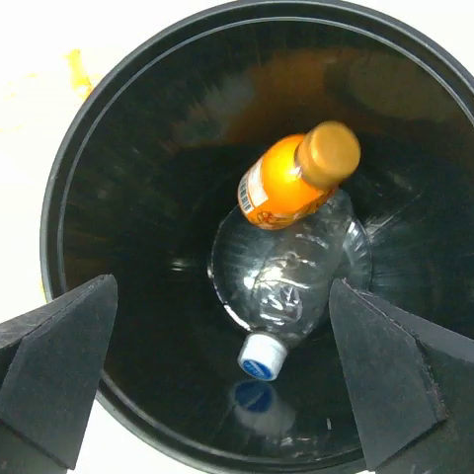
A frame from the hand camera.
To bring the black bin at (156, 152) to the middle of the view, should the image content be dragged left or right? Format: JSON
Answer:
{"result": "right"}
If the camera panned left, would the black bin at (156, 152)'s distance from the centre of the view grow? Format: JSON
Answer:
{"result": "no"}
